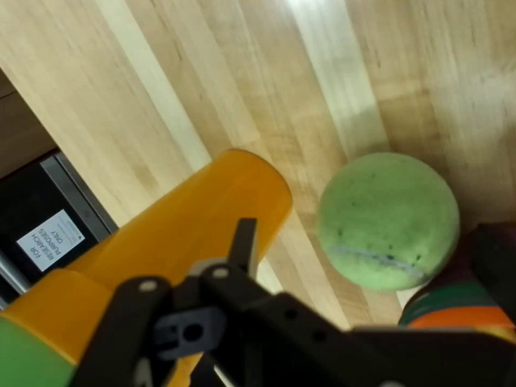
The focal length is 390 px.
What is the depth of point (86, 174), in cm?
39.3
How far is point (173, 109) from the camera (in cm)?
26.3
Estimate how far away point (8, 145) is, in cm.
221.8
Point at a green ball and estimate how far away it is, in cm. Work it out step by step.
Location: (388, 220)
Opposite edges: (316, 221), (459, 221)
Size in pixels = 459 - 316 = 143 px
Real size: about 6.0 cm
Distance = focal length * real size / size in pixels = 390 * 6.0 / 143 = 16.4 cm
